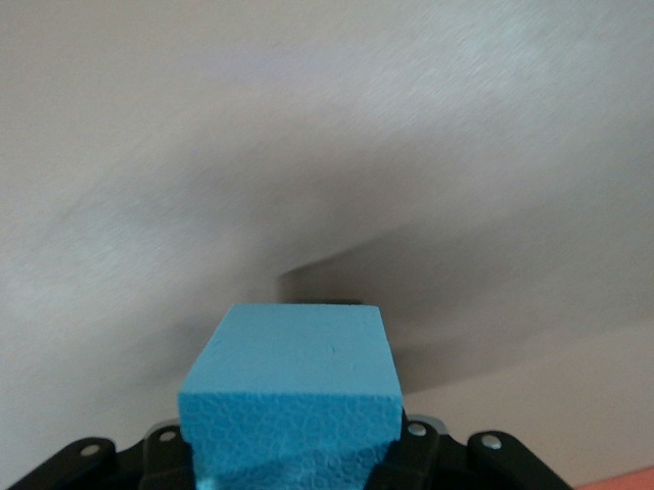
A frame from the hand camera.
What is the distance between the camera and the light blue block near (291, 392) in cm? Roughly is fine.
10 cm
Estimate the depth separation of the point at (179, 128) relative to the point at (295, 343). (Unit: cm) Roughly is fine.
4 cm
Give me the direct distance from the point at (423, 264) to the light blue block near (291, 392). (Unit: cm) Roughly is fine.
9 cm
Let me know the depth of the point at (306, 107). (Unit: cm) Roughly is fine.
15 cm
Can you tell how far the point at (423, 264) is from the camera in cm? Roughly is fine.
17 cm
Determine the distance from the point at (455, 362) to the point at (231, 467). (Unit: cm) Roughly is fine.
11 cm
